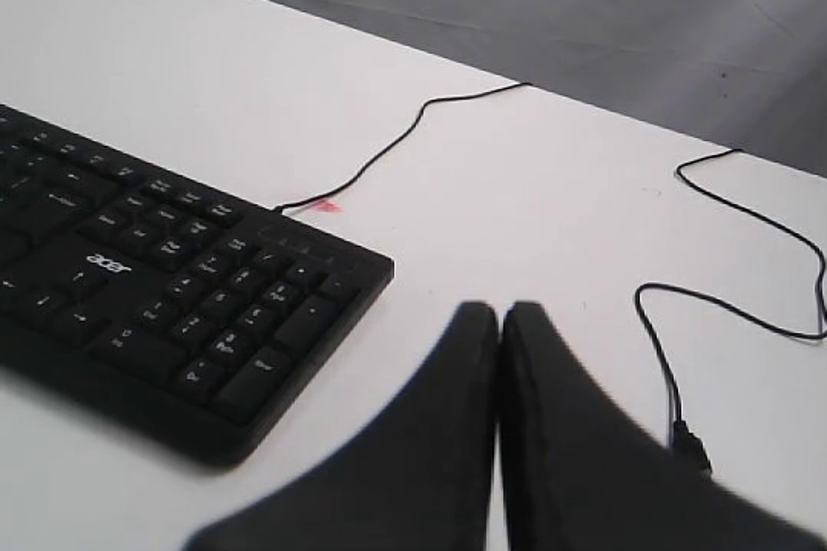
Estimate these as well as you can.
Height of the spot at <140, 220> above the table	19 millimetres
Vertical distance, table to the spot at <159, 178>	19 millimetres
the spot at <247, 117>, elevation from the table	0 millimetres
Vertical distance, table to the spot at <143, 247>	20 millimetres
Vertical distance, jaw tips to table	173 millimetres
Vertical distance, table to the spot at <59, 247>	16 millimetres
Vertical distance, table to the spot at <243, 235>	19 millimetres
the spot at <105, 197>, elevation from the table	20 millimetres
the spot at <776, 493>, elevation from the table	0 millimetres
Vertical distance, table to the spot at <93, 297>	16 millimetres
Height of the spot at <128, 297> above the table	16 millimetres
